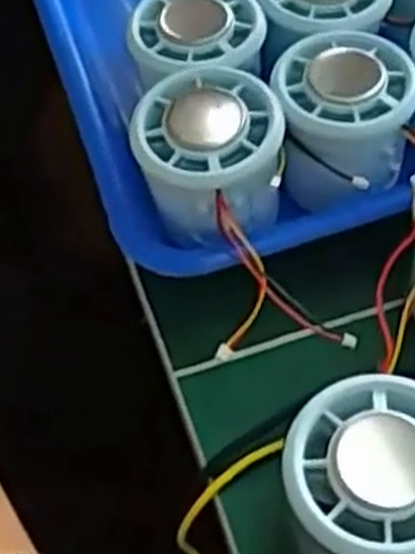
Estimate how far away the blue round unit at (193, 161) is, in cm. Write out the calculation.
Edge pixels: (203, 65), (203, 245)
True size ≈ 6.9 cm
Size in the image = 245 − 65 = 180 px
Focal length ≈ 970 px
Depth = focal length × true size / size in the image = 970 × 6.9 / 180 = 37.2 cm
